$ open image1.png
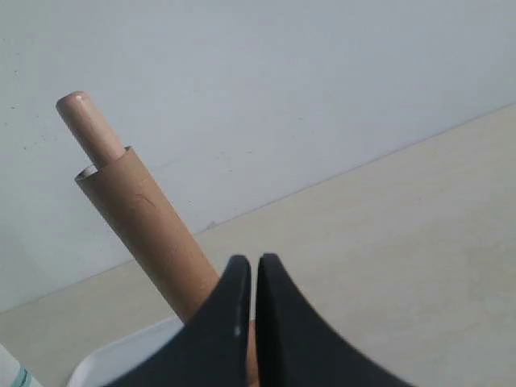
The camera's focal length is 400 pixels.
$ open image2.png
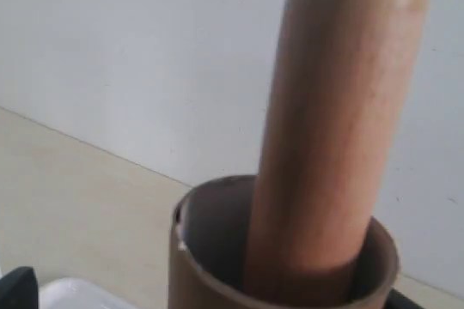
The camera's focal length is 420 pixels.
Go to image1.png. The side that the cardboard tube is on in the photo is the left.
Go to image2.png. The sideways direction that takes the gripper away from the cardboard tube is left.
